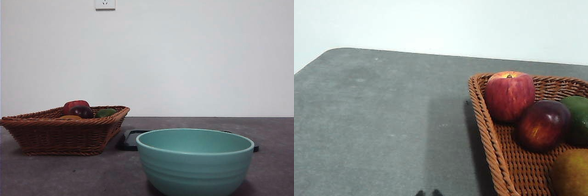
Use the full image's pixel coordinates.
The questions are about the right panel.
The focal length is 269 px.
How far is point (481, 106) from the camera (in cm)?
33.1
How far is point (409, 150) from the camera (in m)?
0.348
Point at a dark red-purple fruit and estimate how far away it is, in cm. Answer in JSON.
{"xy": [543, 124], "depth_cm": 31.6}
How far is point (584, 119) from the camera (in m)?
0.335
